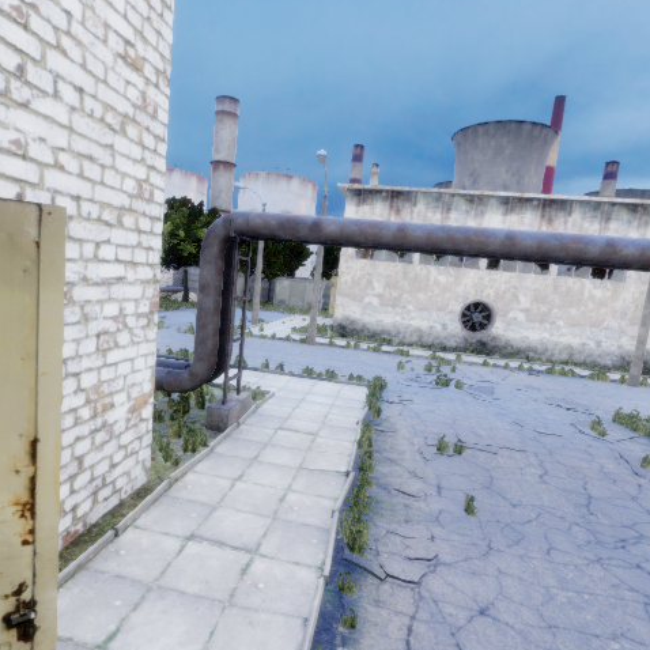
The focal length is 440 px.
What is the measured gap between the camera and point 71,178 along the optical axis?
5210mm

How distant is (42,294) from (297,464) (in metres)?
7.61

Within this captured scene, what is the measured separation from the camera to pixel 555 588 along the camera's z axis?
624cm

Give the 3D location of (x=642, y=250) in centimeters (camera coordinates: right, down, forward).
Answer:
(619, -143, 889)

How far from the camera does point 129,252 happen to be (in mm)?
6540

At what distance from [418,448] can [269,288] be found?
44.4m

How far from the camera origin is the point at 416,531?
23.5 ft

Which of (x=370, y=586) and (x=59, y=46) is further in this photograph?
(x=370, y=586)

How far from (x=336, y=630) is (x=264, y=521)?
229 cm

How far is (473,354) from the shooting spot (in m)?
27.8

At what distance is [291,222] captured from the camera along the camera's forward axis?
9912mm

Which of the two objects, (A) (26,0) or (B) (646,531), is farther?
(B) (646,531)

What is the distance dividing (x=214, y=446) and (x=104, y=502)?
10.5 ft

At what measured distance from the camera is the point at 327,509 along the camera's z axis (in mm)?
7592

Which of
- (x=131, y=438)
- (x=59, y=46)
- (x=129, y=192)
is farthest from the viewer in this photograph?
(x=131, y=438)

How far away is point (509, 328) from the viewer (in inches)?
1102

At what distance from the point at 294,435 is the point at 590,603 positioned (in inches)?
261

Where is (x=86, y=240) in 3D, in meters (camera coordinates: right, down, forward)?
(-3.14, -1.11, 5.57)

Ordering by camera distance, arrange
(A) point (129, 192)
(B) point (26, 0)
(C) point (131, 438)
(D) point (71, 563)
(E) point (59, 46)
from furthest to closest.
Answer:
(C) point (131, 438), (A) point (129, 192), (D) point (71, 563), (E) point (59, 46), (B) point (26, 0)

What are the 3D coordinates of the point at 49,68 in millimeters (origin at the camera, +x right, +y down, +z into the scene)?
(-3061, -2835, 4729)

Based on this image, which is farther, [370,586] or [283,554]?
[283,554]

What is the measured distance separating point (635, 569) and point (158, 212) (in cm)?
951

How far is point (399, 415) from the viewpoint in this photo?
13.6 metres
